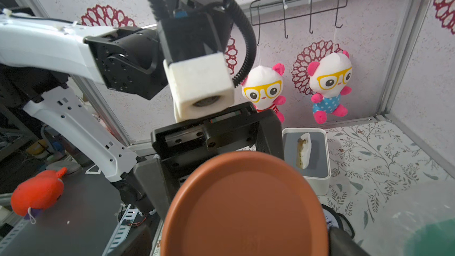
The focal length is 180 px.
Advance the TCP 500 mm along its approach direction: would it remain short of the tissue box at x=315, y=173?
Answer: No
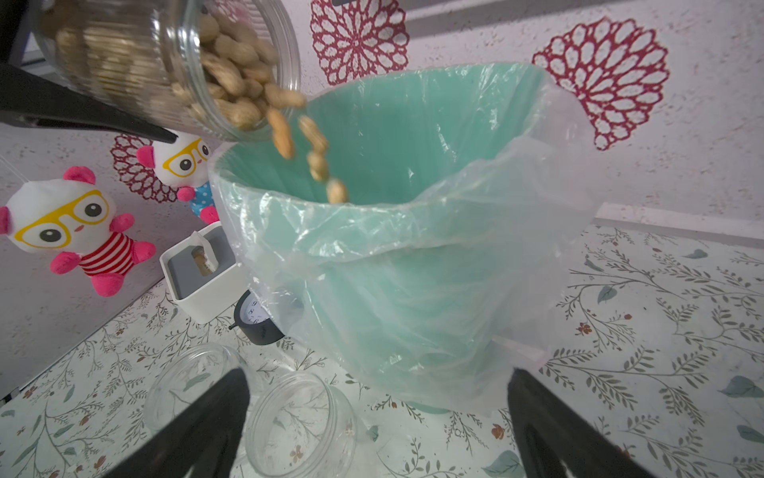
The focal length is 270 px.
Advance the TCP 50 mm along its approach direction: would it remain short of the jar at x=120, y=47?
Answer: Yes
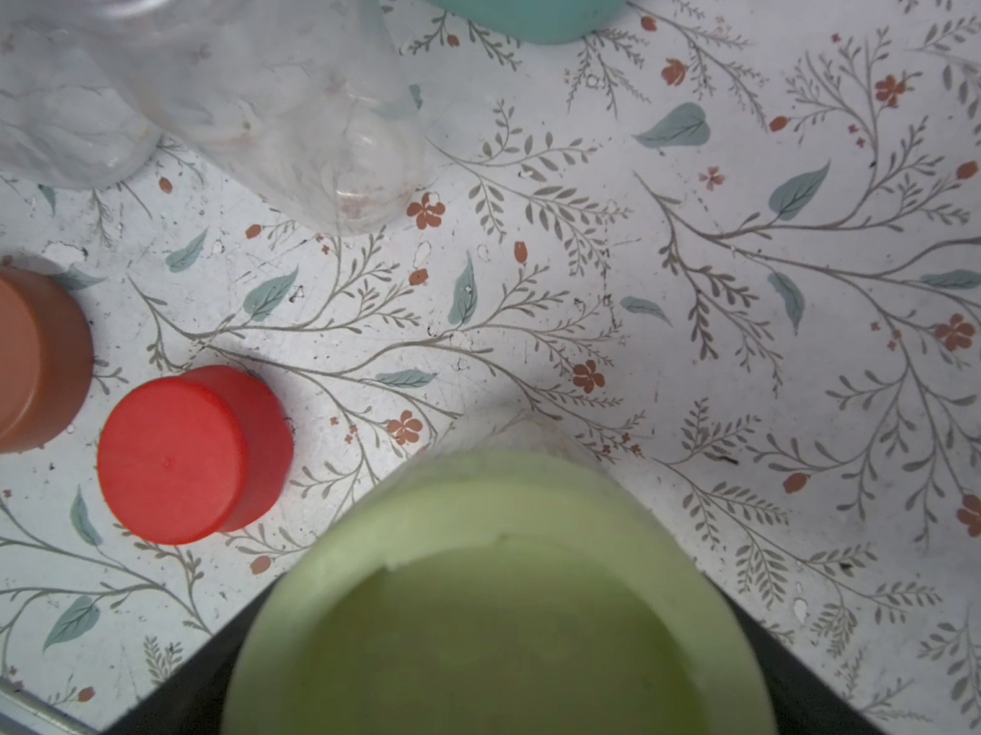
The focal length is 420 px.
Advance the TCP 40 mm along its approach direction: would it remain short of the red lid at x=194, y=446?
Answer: Yes
